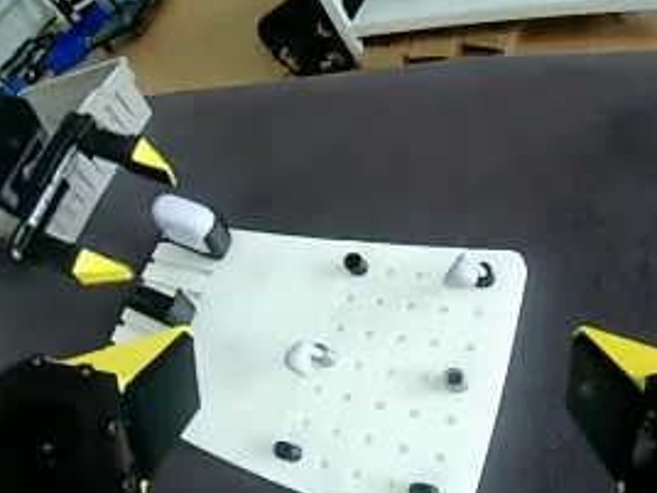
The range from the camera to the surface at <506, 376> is 0.251m.
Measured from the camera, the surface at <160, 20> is 3.074m away.
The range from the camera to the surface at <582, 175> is 0.289m.
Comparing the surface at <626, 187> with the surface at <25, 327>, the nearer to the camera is the surface at <626, 187>.
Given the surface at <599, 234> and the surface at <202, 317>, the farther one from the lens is the surface at <202, 317>.
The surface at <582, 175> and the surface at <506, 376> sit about 0.134m from each other.
